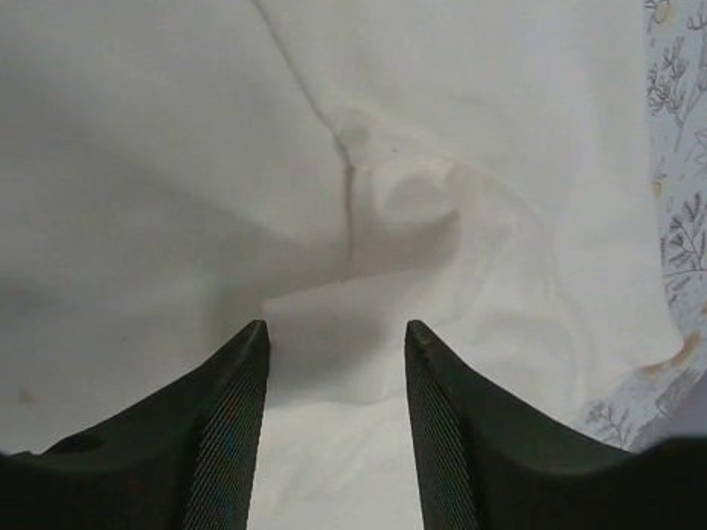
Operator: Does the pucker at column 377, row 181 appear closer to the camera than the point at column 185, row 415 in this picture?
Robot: No.
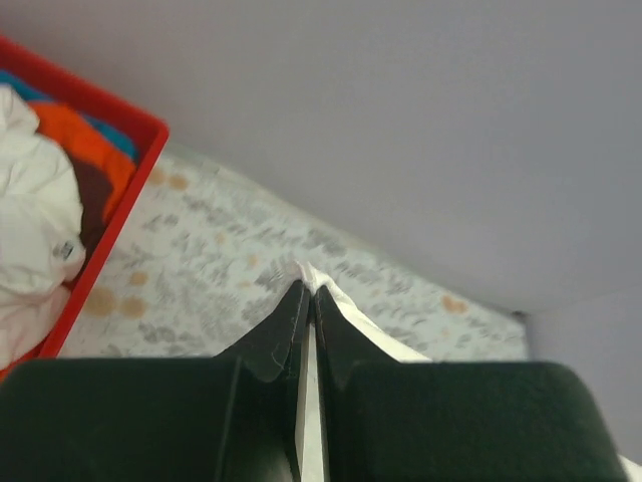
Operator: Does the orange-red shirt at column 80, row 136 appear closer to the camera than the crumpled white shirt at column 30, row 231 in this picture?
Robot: No.
